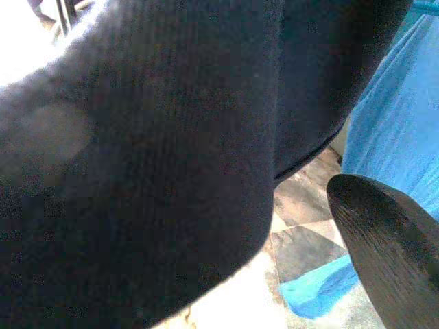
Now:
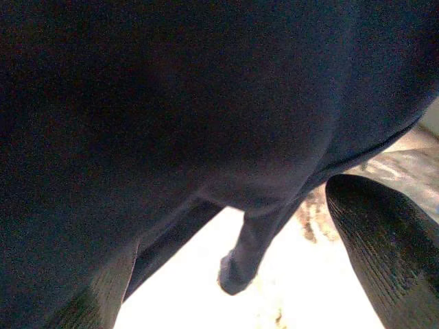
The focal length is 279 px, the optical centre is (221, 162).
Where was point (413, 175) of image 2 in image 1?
[309, 174]
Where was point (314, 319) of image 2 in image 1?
[221, 310]
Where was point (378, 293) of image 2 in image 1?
on the gripper
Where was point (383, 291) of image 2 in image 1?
on the gripper
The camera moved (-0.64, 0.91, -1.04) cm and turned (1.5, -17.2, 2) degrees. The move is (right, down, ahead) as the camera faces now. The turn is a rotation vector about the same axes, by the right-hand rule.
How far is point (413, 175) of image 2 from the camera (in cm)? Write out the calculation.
Same point in image 1: (309, 174)
Lens distortion: small
Without the rotation = (309, 174) rotated by (-1.5, 17.2, -2) degrees = (415, 179)
Shift in y = 179 - 175 = 4 px, too small to triangulate
Depth: about 88.6 cm
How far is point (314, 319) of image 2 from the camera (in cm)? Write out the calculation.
Same point in image 1: (221, 310)
Lens distortion: small
Without the rotation = (221, 310) rotated by (-1.5, 17.2, -2) degrees = (314, 326)
Shift in y = 326 - 319 = 7 px, too small to triangulate
Depth: about 63.0 cm
